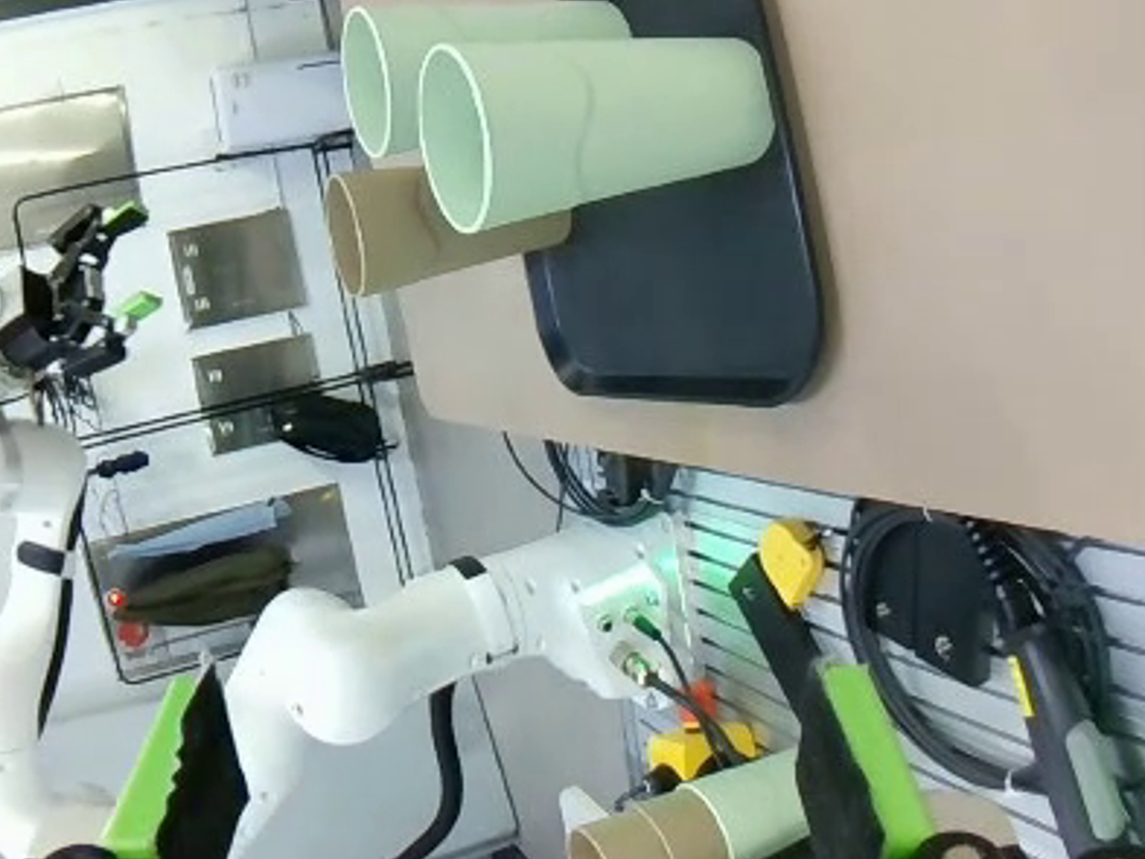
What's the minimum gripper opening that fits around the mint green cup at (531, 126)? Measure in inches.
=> 2.8in.
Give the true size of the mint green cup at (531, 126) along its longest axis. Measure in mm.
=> 173mm.
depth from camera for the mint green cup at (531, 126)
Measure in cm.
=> 43.6cm.
